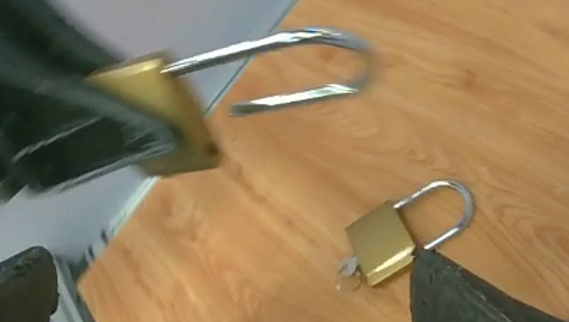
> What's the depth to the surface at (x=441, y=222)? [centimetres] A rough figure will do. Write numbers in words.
fifty-three centimetres
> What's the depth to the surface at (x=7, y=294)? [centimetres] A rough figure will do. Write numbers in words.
eleven centimetres
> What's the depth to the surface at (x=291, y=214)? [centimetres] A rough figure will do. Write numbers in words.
sixty-three centimetres
